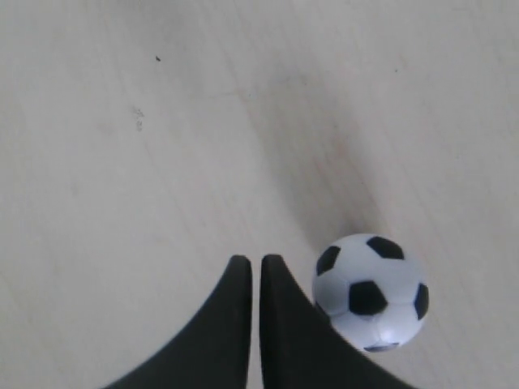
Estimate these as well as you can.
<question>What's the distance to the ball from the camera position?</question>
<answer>4.3 in</answer>
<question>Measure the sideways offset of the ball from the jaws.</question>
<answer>Right: 1.2 in</answer>
